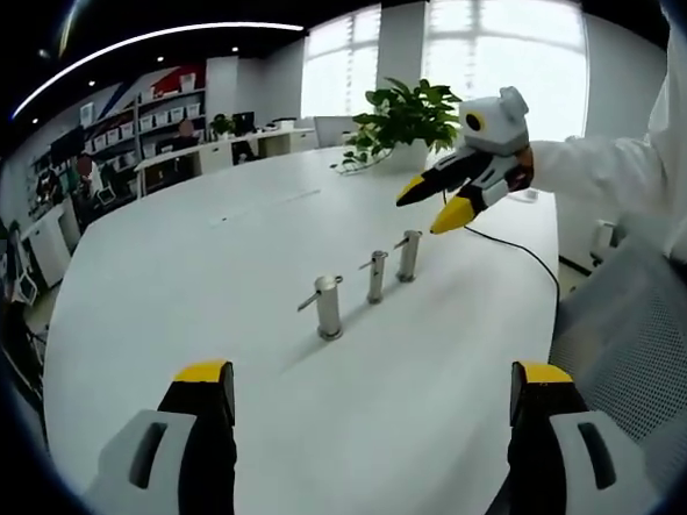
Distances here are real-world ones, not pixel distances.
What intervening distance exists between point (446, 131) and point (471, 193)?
694mm

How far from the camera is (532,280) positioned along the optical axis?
0.982 ft

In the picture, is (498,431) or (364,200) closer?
(498,431)

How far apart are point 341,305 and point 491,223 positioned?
40.5 centimetres

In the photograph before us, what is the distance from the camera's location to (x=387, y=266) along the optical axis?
336 millimetres

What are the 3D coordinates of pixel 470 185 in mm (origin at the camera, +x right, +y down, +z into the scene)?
(133, -77, 228)

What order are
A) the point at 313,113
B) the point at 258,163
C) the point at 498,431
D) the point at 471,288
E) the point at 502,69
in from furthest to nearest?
the point at 313,113
the point at 502,69
the point at 258,163
the point at 471,288
the point at 498,431

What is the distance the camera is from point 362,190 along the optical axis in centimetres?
62.5

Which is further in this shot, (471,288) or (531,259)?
(531,259)

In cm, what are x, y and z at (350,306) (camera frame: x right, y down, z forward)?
(0.7, 5.5, 27.3)

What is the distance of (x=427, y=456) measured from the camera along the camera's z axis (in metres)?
0.130

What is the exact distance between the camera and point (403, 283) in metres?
0.307

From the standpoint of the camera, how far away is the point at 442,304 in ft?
0.890

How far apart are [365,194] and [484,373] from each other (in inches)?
19.31

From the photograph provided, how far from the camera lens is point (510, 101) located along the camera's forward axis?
173 millimetres

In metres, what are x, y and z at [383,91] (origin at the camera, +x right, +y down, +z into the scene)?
(0.125, -0.587, 0.718)

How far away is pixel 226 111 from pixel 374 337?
216.73 inches

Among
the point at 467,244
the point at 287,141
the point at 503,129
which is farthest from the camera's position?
the point at 287,141

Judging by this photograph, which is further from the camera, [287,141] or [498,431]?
[287,141]

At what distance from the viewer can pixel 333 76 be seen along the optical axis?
2.947 meters

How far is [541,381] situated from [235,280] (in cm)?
33.2

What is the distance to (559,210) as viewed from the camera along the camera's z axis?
1568mm

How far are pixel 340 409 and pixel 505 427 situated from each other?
142 millimetres
